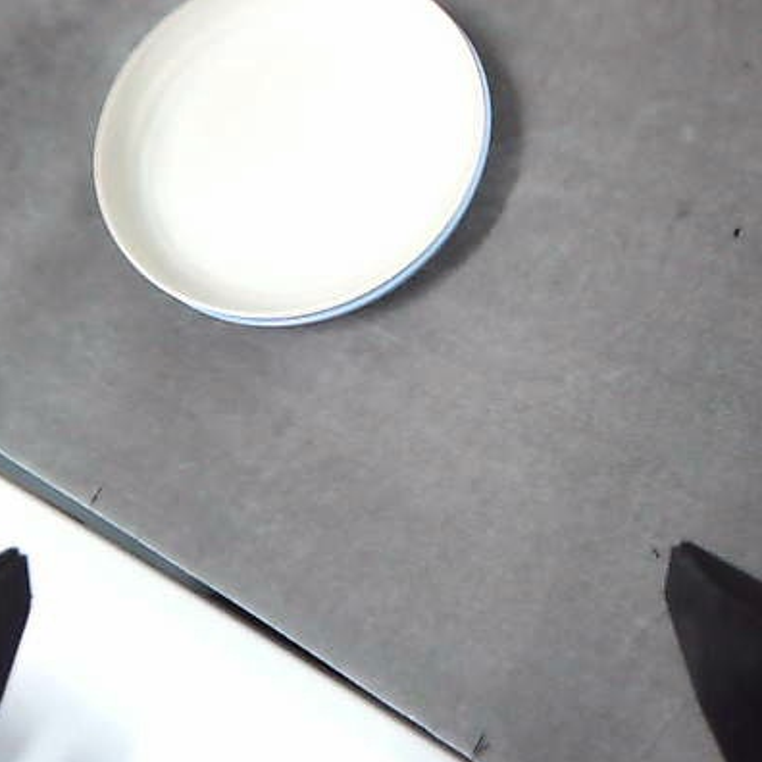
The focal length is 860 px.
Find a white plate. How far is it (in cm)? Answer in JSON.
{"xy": [289, 137], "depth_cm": 46.2}
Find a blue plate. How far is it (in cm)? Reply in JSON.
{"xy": [458, 216], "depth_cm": 40.1}
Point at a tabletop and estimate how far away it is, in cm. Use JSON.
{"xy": [641, 389], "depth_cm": 37.8}
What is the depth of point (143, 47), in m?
0.476
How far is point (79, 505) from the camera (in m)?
0.445
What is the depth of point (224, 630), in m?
0.396
